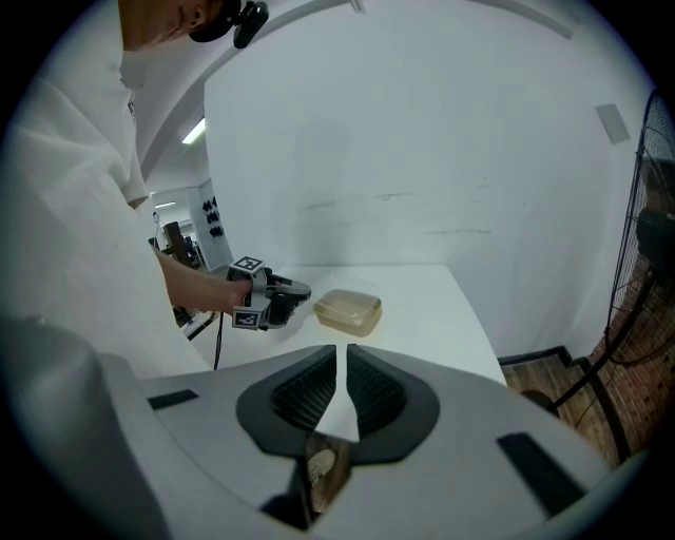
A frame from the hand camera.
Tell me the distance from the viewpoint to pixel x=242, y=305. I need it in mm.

281mm

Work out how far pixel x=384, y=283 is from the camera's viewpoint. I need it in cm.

54.5cm

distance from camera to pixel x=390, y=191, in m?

0.546m

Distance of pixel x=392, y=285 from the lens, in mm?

523mm

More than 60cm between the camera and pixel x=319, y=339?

nope

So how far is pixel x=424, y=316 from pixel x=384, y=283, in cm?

19.8cm

